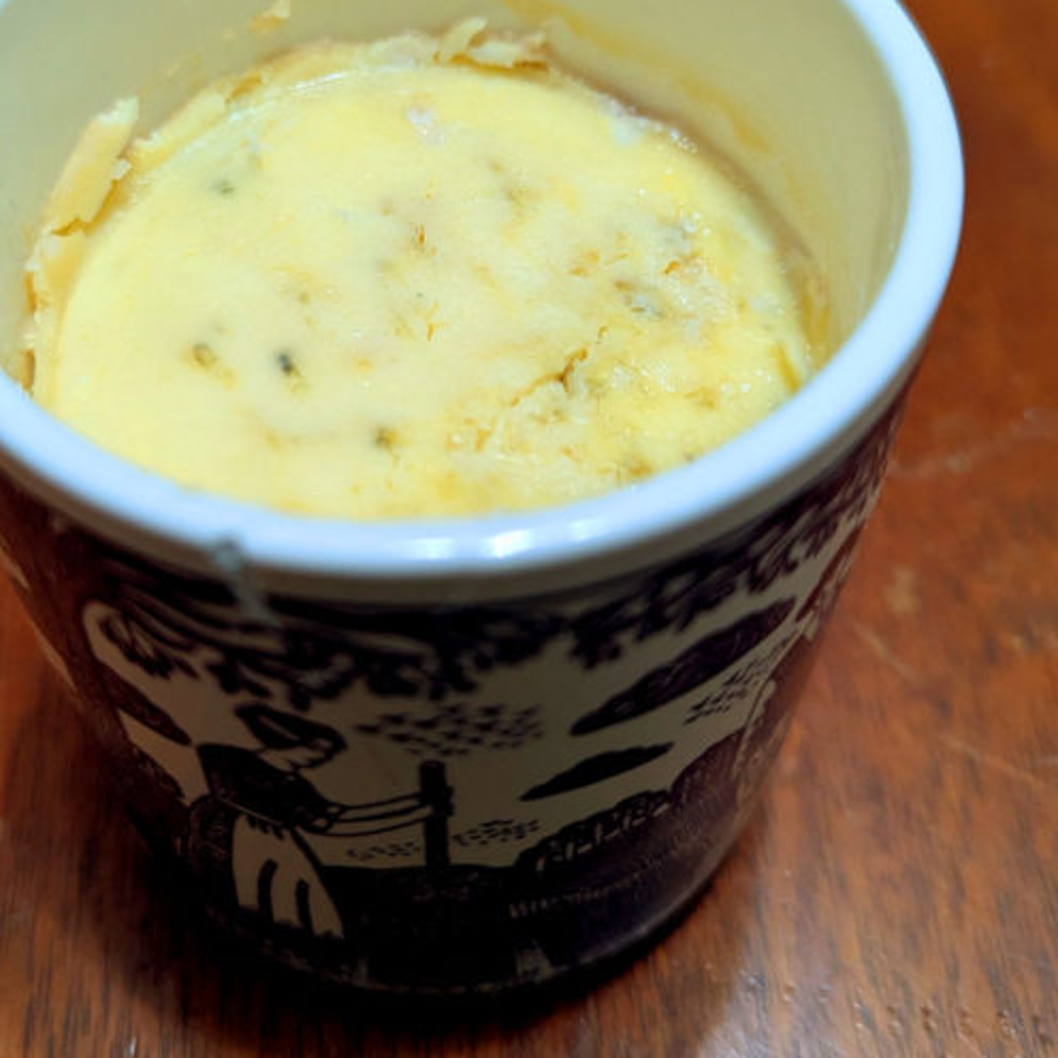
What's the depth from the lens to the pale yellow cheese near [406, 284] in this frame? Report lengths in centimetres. 20.0 centimetres
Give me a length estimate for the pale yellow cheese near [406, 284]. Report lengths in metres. 0.072 metres
